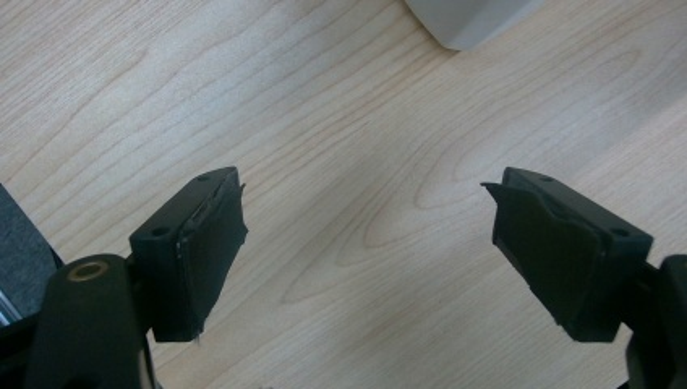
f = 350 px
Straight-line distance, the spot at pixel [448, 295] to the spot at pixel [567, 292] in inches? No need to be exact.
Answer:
4 inches
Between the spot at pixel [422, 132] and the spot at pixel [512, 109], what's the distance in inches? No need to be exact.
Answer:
2 inches
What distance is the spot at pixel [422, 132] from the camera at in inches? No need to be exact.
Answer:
7 inches
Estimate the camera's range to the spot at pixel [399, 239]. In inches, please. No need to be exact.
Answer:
7 inches
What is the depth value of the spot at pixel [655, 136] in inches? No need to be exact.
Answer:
7 inches
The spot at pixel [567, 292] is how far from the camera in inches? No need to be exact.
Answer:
3 inches
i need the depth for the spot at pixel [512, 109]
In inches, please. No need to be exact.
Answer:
7 inches
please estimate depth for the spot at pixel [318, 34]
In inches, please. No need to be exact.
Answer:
6 inches
